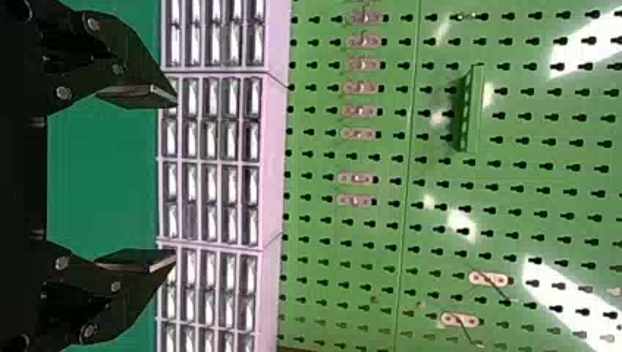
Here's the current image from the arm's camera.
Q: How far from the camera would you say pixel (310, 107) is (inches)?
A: It's about 28 inches away.
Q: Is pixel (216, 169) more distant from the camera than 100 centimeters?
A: No.
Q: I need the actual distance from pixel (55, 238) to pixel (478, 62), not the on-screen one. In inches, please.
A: I'd say 31 inches.
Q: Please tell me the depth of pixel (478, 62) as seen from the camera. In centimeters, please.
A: 65 centimeters.
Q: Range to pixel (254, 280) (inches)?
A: Approximately 24 inches.
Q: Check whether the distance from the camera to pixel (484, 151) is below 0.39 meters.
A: No.
